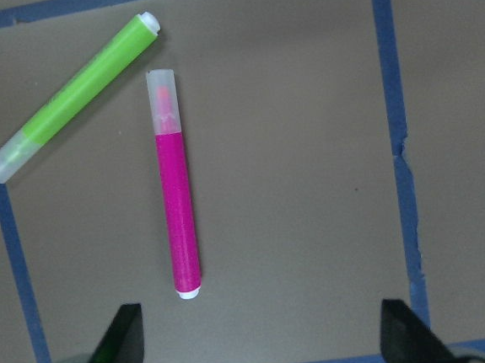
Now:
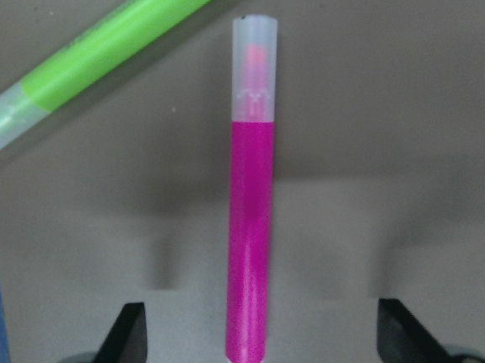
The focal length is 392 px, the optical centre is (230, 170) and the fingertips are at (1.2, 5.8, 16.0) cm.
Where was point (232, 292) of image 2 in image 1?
[171, 242]
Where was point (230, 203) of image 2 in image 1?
[162, 186]
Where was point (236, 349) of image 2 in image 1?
[179, 281]
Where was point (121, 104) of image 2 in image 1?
[86, 134]
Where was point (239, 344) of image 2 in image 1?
[179, 277]
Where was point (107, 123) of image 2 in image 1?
[79, 148]
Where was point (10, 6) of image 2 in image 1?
[10, 82]
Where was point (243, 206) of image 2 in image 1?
[170, 186]
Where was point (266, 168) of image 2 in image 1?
[180, 162]
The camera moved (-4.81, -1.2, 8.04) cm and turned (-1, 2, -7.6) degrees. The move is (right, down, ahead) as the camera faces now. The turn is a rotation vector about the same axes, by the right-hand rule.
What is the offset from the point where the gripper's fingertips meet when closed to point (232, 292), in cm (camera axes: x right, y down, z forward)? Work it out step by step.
Same point in image 1: (171, 242)
Lens distortion: small
Without the rotation = (171, 242) rotated by (1, -2, 7.6) degrees = (149, 226)
Disparity in x = 149 − 232 = -83 px
Pixels from centre = 149 − 230 = -81 px
Depth = (focal length × move right − pixels from centre × move ahead) / disparity = (392 × (-4.81) − (-81) × 8.04) / (-83) = (-1885.52 − (-651.24)) / (-83) = -1234.28 / (-83) = 14.9 cm
Right of the camera = (x − centre x) × depth / focal length = (232 − 230) × 14.9 / 392 = 0.1 cm
Down from the camera = (y − centre y) × depth / focal length = (292 − 170) × 14.9 / 392 = 4.6 cm
Offset = (right, down, depth) − fingertips = (0.1, 4.6, 14.9) − (1.2, 5.8, 16.0) = (-1.1, -1.2, -1.1) cm
Between the fingers? maybe
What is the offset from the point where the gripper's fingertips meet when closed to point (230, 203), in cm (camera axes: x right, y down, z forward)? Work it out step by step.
Same point in image 1: (162, 186)
Lens distortion: small
Without the rotation = (162, 186) rotated by (1, -2, 7.6) degrees = (147, 169)
Disparity in x = 147 − 230 = -83 px
Pixels from centre = 147 − 230 = -83 px
Depth = (focal length × move right − pixels from centre × move ahead) / disparity = (392 × (-4.81) − (-83) × 8.04) / (-83) = (-1885.52 − (-667.32)) / (-83) = -1218.2 / (-83) = 14.7 cm
Right of the camera = (x − centre x) × depth / focal length = (230 − 230) × 14.7 / 392 = 0.0 cm
Down from the camera = (y − centre y) × depth / focal length = (203 − 170) × 14.7 / 392 = 1.2 cm
Offset = (right, down, depth) − fingertips = (0.0, 1.2, 14.7) − (1.2, 5.8, 16.0) = (-1.2, -4.6, -1.3) cm
Between the fingers? no
